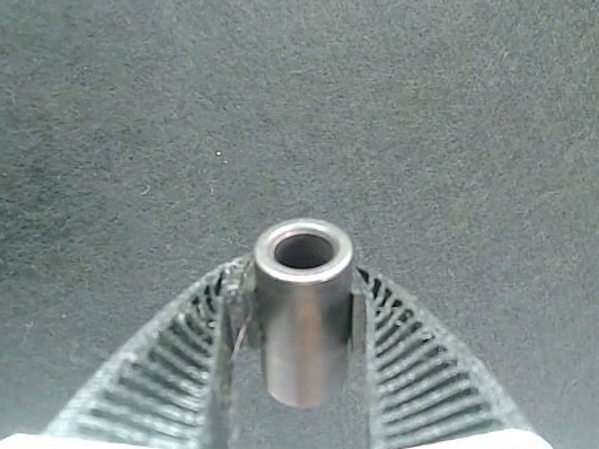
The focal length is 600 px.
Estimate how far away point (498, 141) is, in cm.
27.8
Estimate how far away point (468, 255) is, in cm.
26.2
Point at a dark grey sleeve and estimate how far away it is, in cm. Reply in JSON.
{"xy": [302, 318], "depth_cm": 11.6}
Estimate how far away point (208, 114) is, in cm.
23.5
